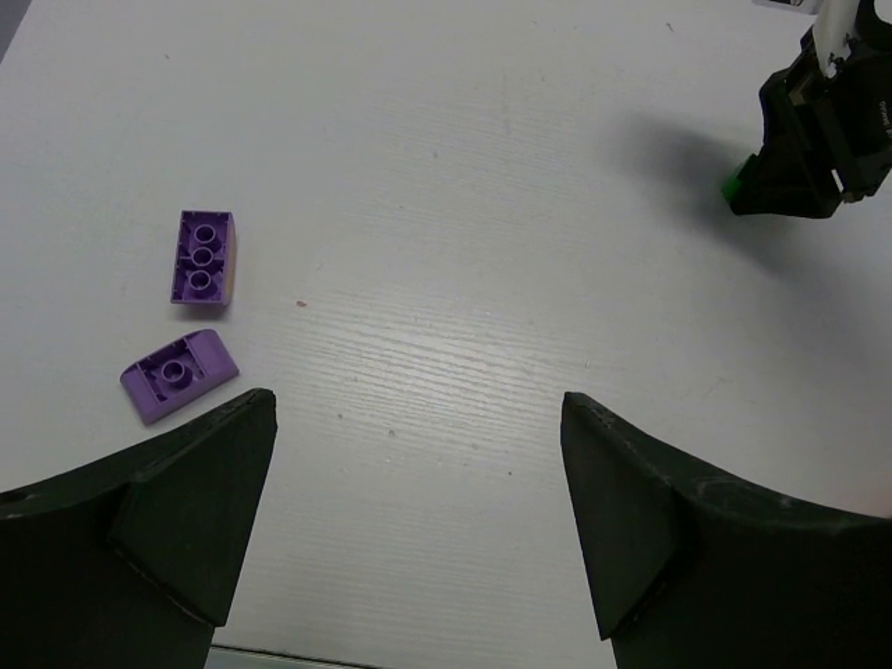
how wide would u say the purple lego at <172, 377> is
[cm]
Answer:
I'd say 3.7 cm.
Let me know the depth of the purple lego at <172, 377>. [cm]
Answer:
Its depth is about 33.1 cm.
